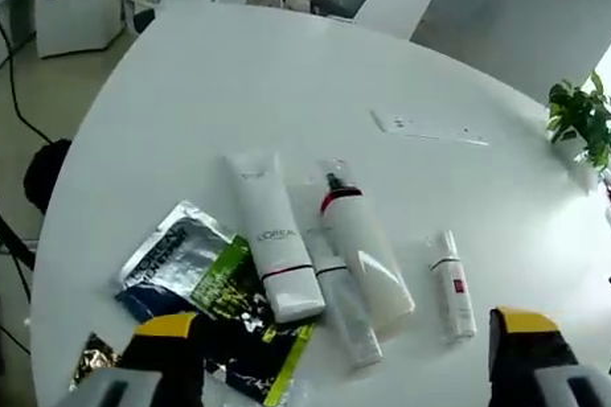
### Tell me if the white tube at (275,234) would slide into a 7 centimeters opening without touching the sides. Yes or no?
yes

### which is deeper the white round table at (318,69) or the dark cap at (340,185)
The white round table is deeper.

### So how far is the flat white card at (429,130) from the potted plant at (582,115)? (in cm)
About 74.3 centimeters, straight-line.

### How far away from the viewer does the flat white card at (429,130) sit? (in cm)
Roughly 49.7 centimeters.

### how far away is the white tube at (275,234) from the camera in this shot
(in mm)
Looks like 219 millimeters.

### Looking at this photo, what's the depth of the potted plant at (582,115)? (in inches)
Its depth is about 28.2 inches.

